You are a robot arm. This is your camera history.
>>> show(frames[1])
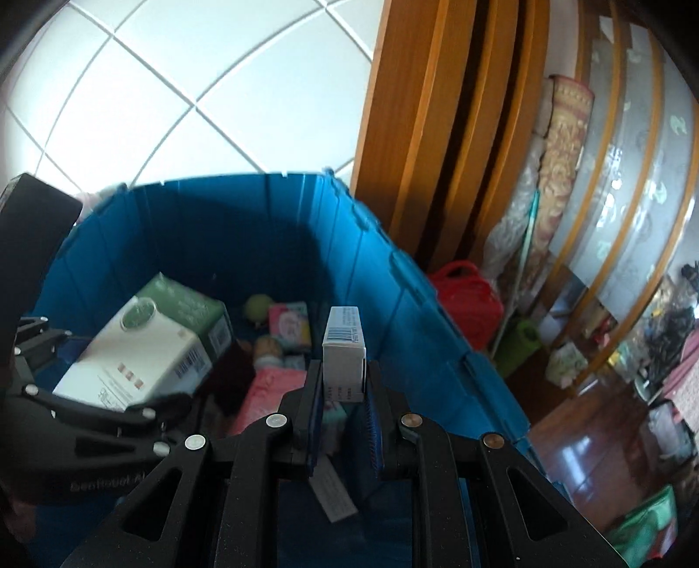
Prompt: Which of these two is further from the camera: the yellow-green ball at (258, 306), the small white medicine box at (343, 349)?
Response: yellow-green ball

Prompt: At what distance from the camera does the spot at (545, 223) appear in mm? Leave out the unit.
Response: 738

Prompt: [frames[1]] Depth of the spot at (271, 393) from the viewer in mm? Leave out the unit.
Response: 283

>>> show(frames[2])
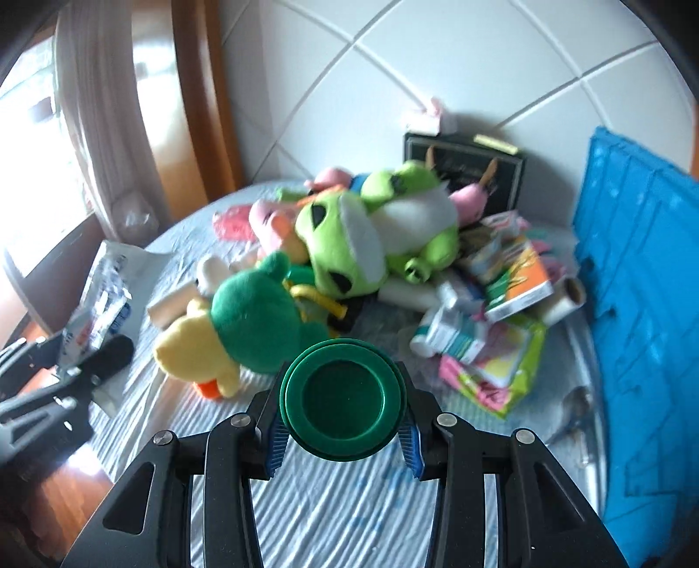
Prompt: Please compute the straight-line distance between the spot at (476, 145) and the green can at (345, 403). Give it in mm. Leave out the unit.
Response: 577

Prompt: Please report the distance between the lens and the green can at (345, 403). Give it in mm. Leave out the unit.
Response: 89

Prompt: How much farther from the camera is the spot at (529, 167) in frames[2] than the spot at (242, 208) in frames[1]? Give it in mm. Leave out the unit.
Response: 72

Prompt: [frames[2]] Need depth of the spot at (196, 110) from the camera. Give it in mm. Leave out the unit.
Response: 637

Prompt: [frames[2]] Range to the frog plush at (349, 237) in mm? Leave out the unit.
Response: 297

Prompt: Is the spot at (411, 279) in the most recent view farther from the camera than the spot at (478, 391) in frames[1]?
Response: Yes.

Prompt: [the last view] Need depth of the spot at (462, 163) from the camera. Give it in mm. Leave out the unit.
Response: 484

